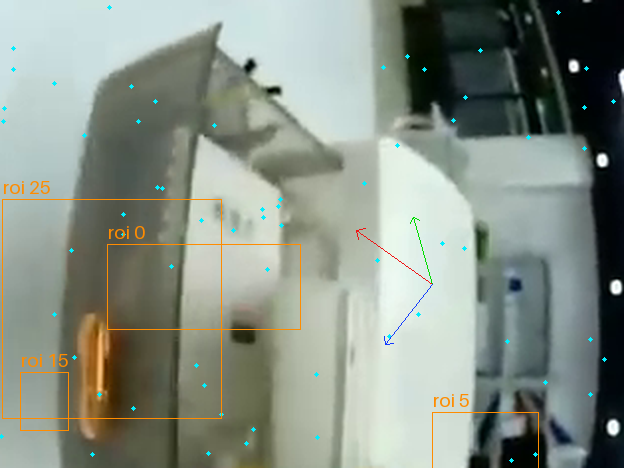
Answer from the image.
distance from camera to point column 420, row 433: 21.1 centimeters
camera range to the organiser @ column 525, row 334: 440.7 centimeters
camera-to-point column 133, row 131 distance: 12.8 centimeters
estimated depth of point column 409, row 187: 22.5 centimeters
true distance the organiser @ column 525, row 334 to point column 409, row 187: 500.0 centimeters
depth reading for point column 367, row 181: 20.5 centimeters
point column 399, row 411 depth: 19.0 centimeters
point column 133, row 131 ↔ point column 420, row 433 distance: 20.6 centimeters
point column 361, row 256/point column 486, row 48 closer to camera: Point column 361, row 256
